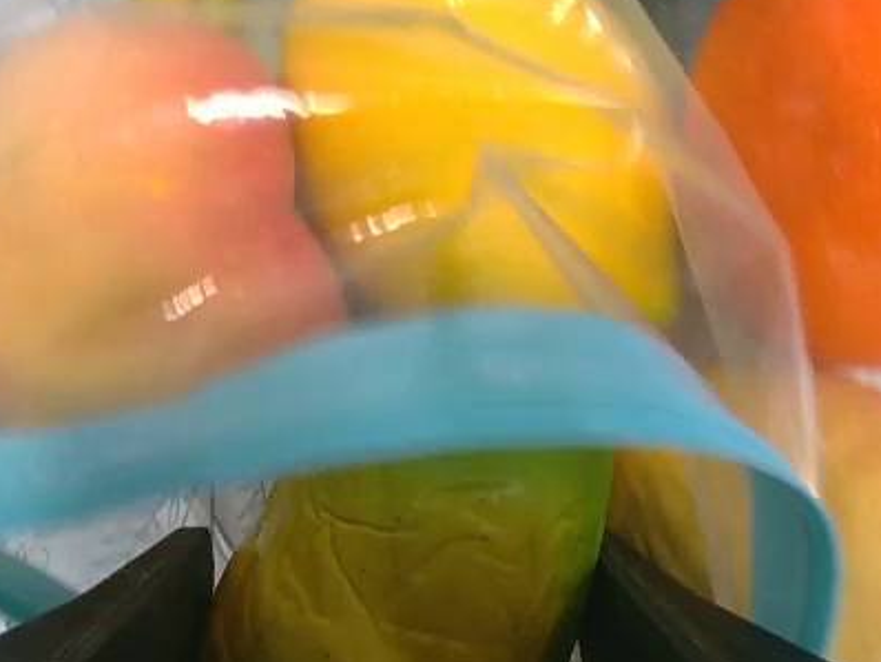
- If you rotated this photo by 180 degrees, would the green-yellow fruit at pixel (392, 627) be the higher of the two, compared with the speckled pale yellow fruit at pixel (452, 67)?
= yes
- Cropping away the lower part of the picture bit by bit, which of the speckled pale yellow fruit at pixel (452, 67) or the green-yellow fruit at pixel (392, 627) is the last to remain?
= the speckled pale yellow fruit
